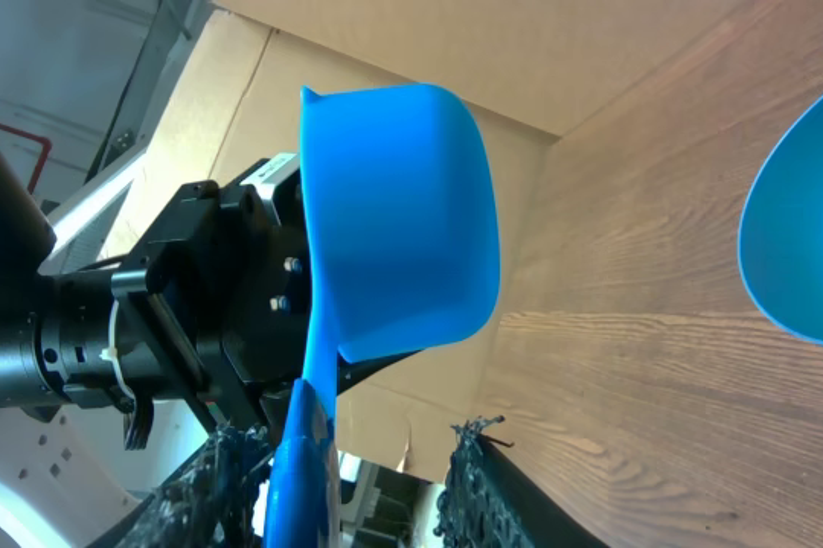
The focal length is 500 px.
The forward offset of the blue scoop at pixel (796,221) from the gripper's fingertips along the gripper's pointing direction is 24 cm.
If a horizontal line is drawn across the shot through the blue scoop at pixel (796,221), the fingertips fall below it.
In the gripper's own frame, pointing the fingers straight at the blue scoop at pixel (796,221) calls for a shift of 29 cm right and 3 cm down.
